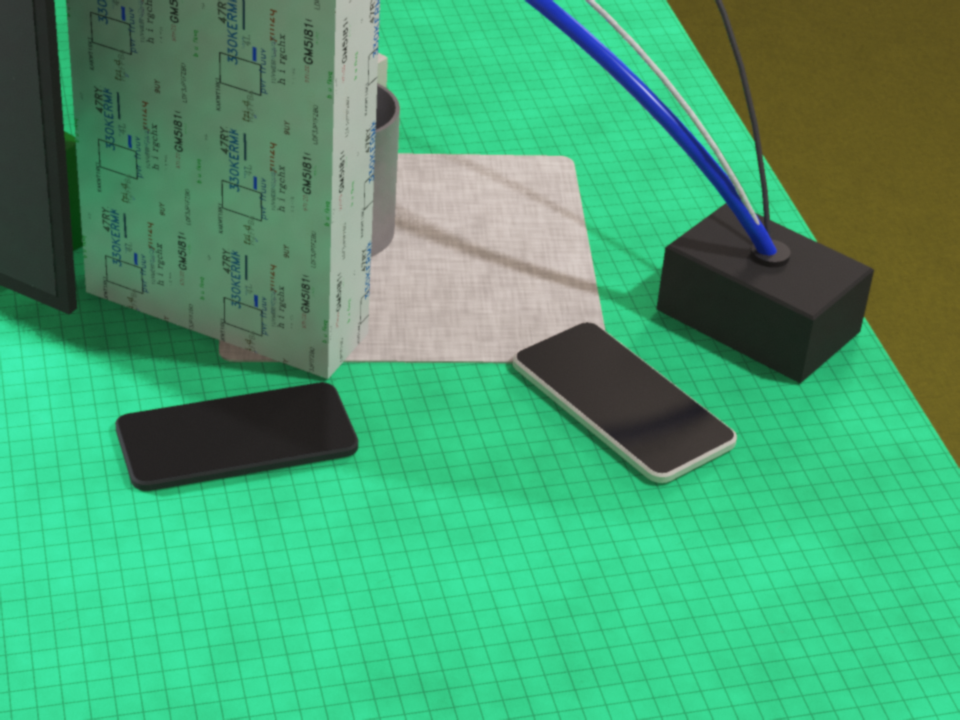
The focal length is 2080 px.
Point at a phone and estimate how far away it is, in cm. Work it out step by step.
Pixel: (235, 436)
Edge pixels: (123, 454), (348, 417)
Apparent span = sqrt((348 - 123)^2 + (454 - 417)^2) = 228 px
Real span: about 14.9 cm
Depth = focal length * real span / apparent span = 2080 * 14.9 / 228 = 135.9 cm
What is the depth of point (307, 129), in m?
1.30
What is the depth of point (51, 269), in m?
1.29
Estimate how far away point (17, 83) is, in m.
1.21
